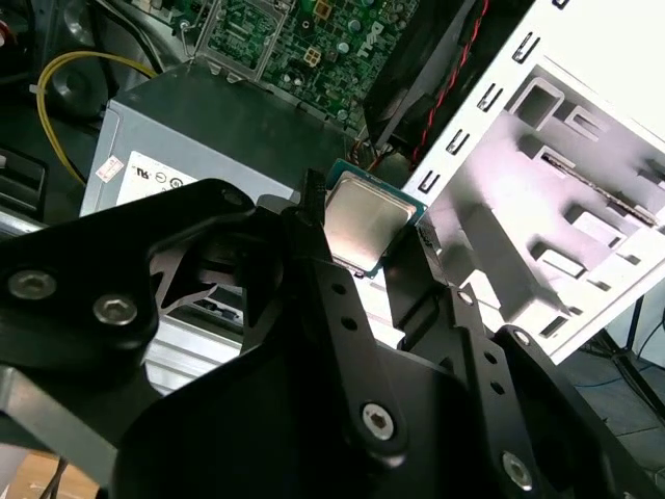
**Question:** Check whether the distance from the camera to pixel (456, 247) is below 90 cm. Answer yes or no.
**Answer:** Yes.

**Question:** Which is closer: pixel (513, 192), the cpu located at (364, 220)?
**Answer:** the cpu located at (364, 220)

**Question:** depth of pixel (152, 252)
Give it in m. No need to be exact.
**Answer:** The depth is 0.08 m.

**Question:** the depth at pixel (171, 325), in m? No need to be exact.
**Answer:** That's 0.24 m.

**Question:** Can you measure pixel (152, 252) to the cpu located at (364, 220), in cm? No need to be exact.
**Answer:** I get 8 cm.

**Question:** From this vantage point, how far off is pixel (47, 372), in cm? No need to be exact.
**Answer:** 6 cm, roughly.

